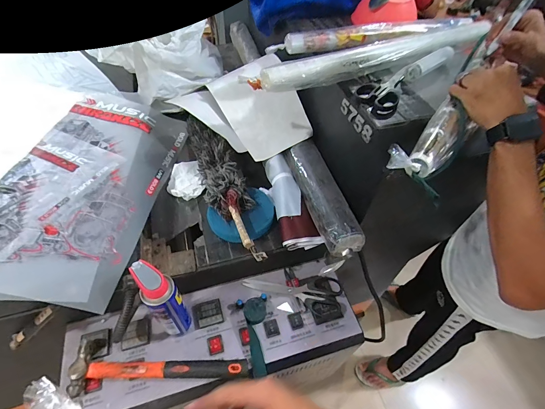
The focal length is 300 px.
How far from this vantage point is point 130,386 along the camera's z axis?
1.704 ft

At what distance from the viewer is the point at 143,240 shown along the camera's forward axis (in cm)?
58.0

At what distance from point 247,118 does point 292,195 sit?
0.24m

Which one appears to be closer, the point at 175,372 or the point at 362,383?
the point at 175,372

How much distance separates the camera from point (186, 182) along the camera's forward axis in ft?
2.39

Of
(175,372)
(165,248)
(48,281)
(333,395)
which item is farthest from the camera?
(333,395)

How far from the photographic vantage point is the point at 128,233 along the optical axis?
0.55 metres

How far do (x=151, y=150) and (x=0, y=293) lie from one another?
0.40 metres

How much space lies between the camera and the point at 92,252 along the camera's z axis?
506 mm

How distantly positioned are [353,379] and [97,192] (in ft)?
4.38

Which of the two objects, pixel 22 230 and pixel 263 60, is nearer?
pixel 22 230

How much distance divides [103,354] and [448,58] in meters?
0.91

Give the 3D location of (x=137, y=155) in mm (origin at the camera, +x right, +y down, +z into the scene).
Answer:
(-308, -111, 685)

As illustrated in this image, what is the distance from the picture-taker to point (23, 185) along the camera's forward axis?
56.4 cm

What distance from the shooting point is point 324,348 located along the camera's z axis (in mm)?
577

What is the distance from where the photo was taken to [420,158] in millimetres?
413

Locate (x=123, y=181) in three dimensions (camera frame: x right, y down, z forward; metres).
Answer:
(-0.309, -0.047, 0.624)

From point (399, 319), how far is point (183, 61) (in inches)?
61.54

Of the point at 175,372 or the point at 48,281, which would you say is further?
the point at 175,372

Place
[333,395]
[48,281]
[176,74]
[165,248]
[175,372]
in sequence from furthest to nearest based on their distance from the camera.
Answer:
[333,395]
[176,74]
[165,248]
[175,372]
[48,281]

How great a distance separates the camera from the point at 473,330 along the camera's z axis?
0.87 m

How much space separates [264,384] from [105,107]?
0.76 meters

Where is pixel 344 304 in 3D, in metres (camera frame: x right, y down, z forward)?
(0.149, 0.208, 0.627)
